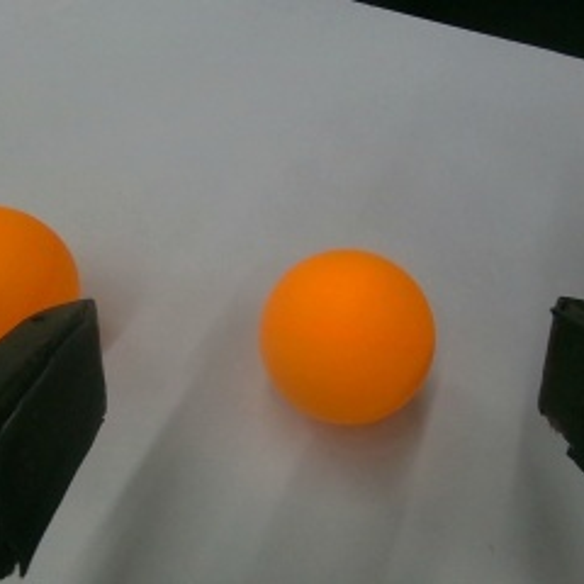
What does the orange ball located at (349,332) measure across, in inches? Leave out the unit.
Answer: 1.5
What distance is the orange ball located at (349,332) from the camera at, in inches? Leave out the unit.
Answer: 4.2
